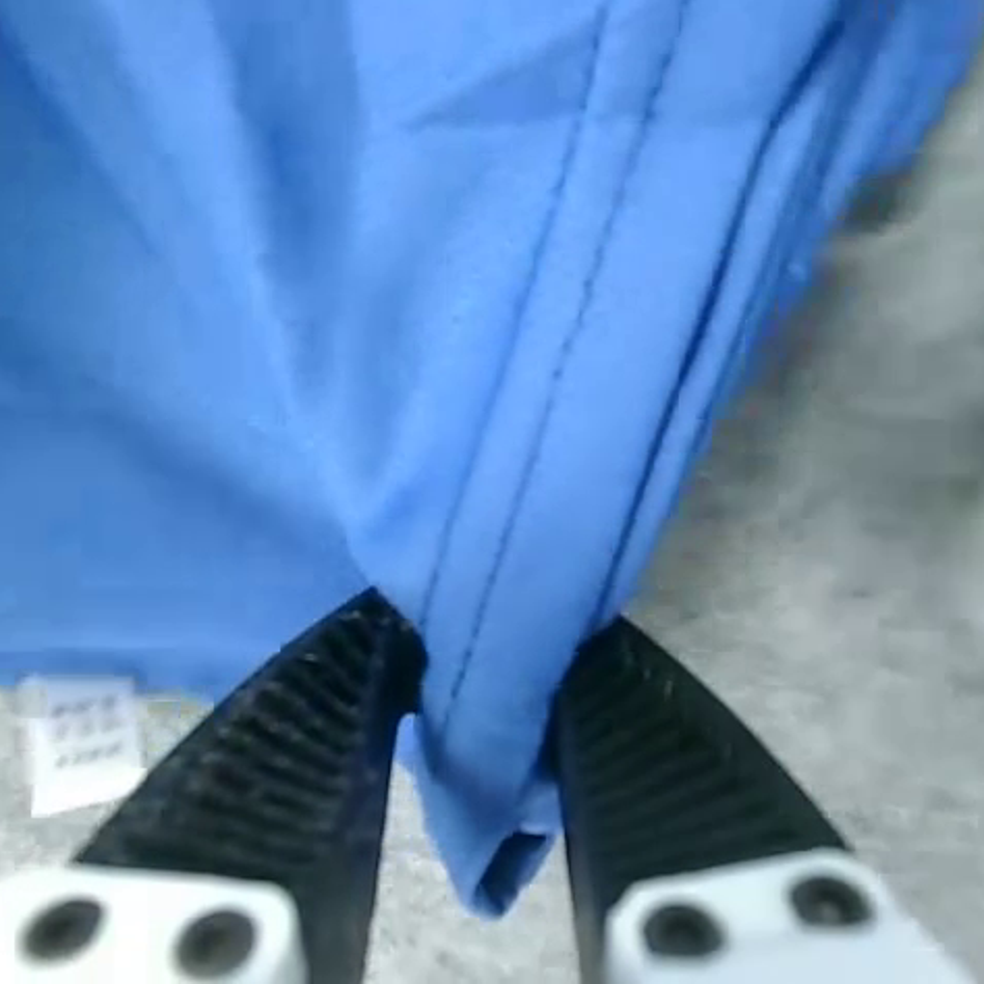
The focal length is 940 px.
The small white tag at (82, 723) is how far from the camera? 15.6cm
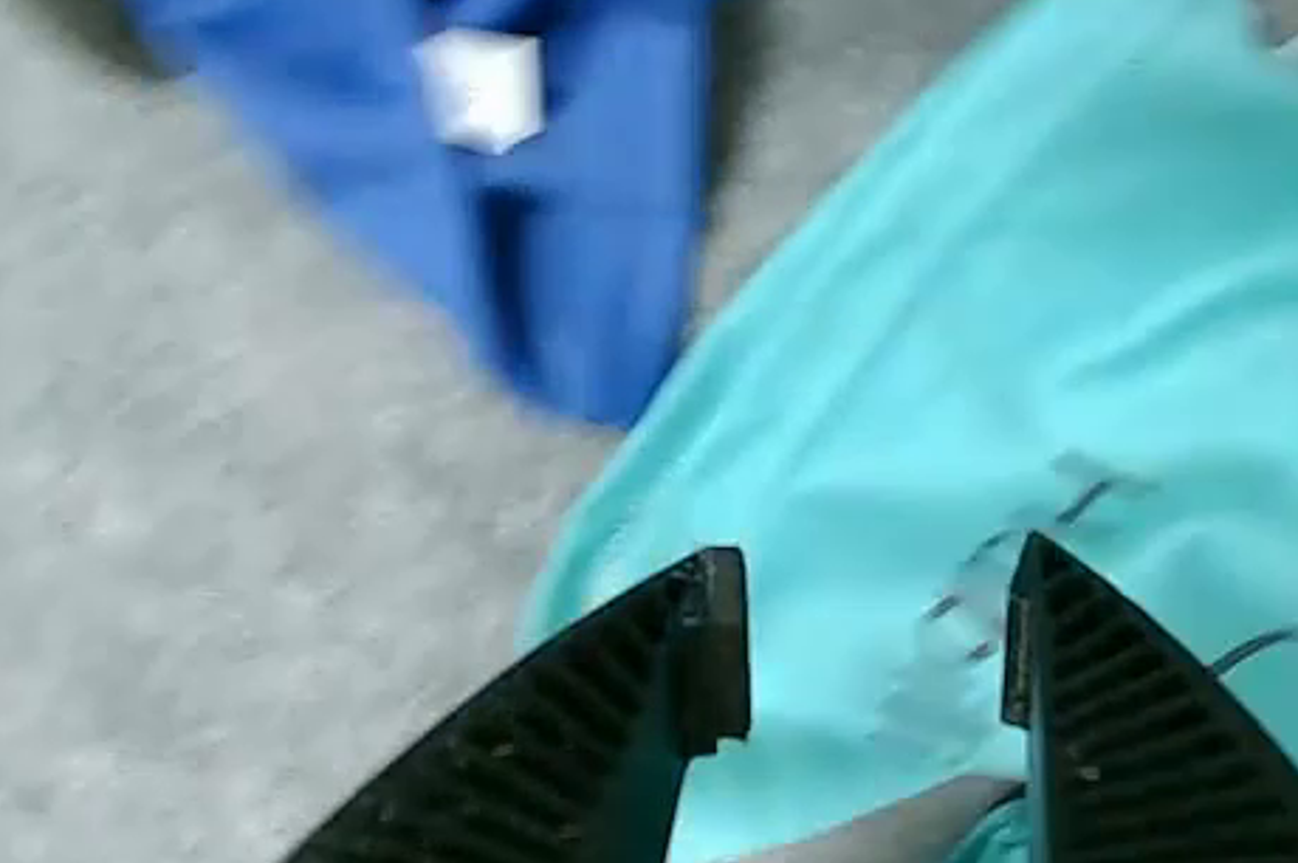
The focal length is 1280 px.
The small white tag at (481, 74) is how far from the camera? 19.9cm
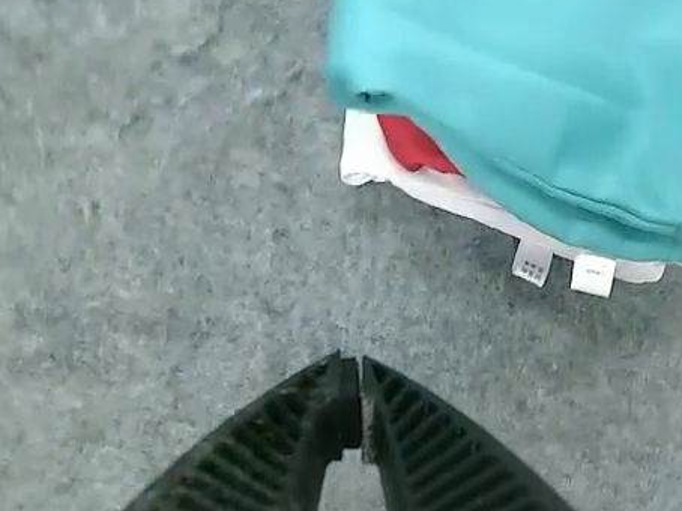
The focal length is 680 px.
The teal shirt at (610, 80) is how far from the camera? 22.3cm
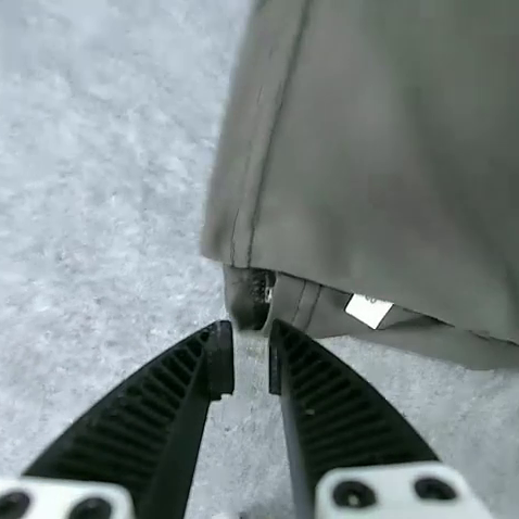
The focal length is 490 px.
The white tag at (368, 309) is how far from the camera? 20.4cm
